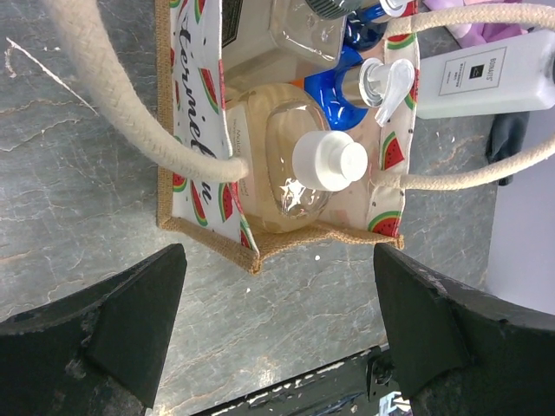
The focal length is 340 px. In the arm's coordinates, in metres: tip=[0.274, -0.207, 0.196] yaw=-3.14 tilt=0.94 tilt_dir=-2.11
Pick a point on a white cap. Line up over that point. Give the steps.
White cap: pixel (330, 160)
Spot straight below the gripper: (160, 210)
Error right in the picture ≈ 0.030 m
Error up in the picture ≈ 0.040 m
Picture right, in the arm's axes = (cos(yaw), sin(yaw)) = (cos(-3.14), sin(-3.14)) = (-1.000, -0.002)
Picture up, in the arm's axes = (-sin(yaw), cos(yaw)) = (0.002, -1.000)
Move = error right · picture right + error up · picture up = 0.030 · (-1.000, -0.002) + 0.040 · (0.002, -1.000) = (-0.030, -0.040) m
New position = tip + move = (0.274, -0.207) + (-0.030, -0.040) = (0.244, -0.247) m
Distance to move = √((-0.030)² + (-0.040)²) = 0.050 m
Lined up to begin with (within 0.02 m)? 0.050 ≥ 0.02, so no
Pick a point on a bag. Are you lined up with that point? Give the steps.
Bag: pixel (199, 205)
Spot straight below the gripper: (160, 210)
Error right in the picture ≈ 0.012 m
Error up in the picture ≈ 0.009 m
Picture right, in the arm's axes = (cos(yaw), sin(yaw)) = (cos(-3.14), sin(-3.14)) = (-1.000, -0.002)
Picture up, in the arm's axes = (-sin(yaw), cos(yaw)) = (0.002, -1.000)
Move = error right · picture right + error up · picture up = 0.012 · (-1.000, -0.002) + 0.009 · (0.002, -1.000) = (-0.012, -0.009) m
New position = tip + move = (0.274, -0.207) + (-0.012, -0.009) = (0.262, -0.216) m
Distance to move = √((-0.012)² + (-0.009)²) = 0.015 m
Lined up (within 0.02 m)? 0.015 < 0.02, so yes
